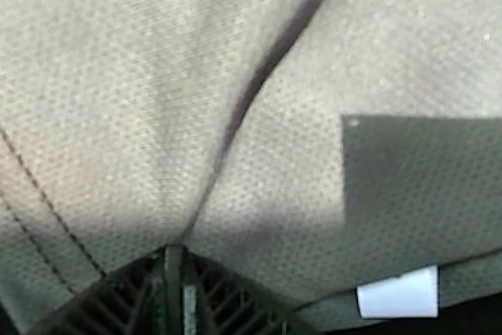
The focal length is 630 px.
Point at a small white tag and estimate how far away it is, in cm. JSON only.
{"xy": [403, 296], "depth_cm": 13.5}
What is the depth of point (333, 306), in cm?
13.7
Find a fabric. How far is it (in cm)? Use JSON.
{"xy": [123, 47], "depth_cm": 12.8}
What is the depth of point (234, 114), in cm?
12.9
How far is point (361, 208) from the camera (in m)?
0.130
